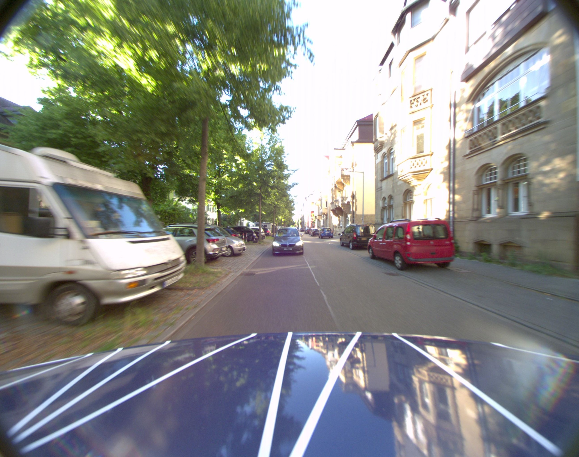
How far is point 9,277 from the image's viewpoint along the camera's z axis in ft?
8.97

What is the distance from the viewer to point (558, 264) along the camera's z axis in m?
5.75

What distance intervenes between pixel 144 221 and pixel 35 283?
2.01 metres

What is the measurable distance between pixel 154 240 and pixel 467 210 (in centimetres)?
1164

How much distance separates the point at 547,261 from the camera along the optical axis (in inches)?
237

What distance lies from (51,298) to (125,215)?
161 centimetres

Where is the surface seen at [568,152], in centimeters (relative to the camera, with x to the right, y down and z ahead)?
(770, -218, 564)

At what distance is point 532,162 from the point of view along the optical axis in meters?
6.47

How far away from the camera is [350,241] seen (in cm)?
1400

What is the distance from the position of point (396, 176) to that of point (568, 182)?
9205 millimetres

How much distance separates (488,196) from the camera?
846 cm

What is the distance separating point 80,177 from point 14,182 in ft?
3.16

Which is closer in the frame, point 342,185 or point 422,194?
point 422,194

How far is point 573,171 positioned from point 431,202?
6094mm

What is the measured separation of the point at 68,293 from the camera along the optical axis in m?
2.80

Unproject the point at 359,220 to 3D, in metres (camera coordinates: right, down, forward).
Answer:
(8.41, -1.28, 24.65)

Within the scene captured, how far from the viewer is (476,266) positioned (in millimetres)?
7813

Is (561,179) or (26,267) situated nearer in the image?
(26,267)

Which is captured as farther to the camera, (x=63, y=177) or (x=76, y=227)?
(x=76, y=227)

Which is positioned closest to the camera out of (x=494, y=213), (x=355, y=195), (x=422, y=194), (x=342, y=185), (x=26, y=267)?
(x=26, y=267)

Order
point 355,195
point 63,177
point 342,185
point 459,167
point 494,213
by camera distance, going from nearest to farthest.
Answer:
point 63,177
point 494,213
point 459,167
point 355,195
point 342,185

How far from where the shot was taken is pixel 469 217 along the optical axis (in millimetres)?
8783

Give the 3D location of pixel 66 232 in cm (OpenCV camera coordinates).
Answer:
(-318, 2, 288)
